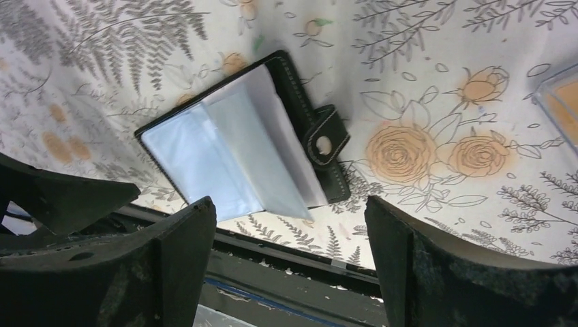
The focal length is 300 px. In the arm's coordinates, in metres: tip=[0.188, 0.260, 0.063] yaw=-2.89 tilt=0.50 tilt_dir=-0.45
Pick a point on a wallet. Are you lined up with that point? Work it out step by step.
Wallet: pixel (243, 146)
Going straight down, the gripper lands at: (312, 169)
Offset right in the image ~ -0.053 m
Offset up in the image ~ -0.001 m
Image right, in the arm's axes = (cos(yaw), sin(yaw)) = (cos(-2.89), sin(-2.89)) = (-0.969, -0.249)
Image up, in the arm's axes = (-sin(yaw), cos(yaw)) = (0.249, -0.969)
Move = offset right * image right + offset up * image up = -0.053 * (-0.969, -0.249) + (-0.001) * (0.249, -0.969) = (0.051, 0.014) m
Goal = tip + move = (0.188, 0.260) + (0.051, 0.014) = (0.239, 0.274) m
Length of the move = sqrt(0.051**2 + 0.014**2) = 0.053 m
Lined up (within 0.02 m)? 0.053 >= 0.02, so no
